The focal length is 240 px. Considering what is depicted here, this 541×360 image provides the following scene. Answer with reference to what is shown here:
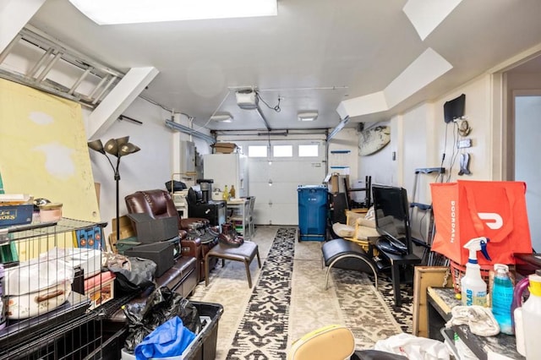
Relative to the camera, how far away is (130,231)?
321 cm

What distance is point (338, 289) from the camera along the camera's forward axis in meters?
2.76

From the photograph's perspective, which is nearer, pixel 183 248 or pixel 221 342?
pixel 221 342

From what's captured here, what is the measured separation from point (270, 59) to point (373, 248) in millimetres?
2485

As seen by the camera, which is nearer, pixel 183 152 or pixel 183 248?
pixel 183 248

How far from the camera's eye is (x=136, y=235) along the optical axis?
2646mm

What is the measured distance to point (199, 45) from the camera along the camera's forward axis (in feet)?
7.07

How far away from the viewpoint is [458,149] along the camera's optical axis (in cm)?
259

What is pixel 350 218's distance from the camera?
165 inches

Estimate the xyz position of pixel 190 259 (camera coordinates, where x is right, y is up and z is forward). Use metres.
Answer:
(-0.87, -0.86, 2.61)

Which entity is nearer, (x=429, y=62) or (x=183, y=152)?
(x=429, y=62)

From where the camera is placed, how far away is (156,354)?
128 centimetres

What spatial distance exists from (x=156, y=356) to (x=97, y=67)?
8.57ft

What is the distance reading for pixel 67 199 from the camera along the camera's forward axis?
2.05 meters

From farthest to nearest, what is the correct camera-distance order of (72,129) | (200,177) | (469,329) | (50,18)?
(200,177) > (72,129) > (50,18) > (469,329)

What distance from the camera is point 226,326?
2.08 m

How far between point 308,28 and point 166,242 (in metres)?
2.35

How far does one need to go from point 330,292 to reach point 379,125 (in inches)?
137

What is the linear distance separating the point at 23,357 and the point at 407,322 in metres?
2.54

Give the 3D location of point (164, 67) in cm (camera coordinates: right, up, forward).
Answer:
(-116, 124, 261)

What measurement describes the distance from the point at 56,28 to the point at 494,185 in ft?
10.5

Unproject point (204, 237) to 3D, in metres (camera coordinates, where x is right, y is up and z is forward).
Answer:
(-0.90, -0.78, 3.22)

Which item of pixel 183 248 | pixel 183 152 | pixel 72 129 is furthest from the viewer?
pixel 183 152
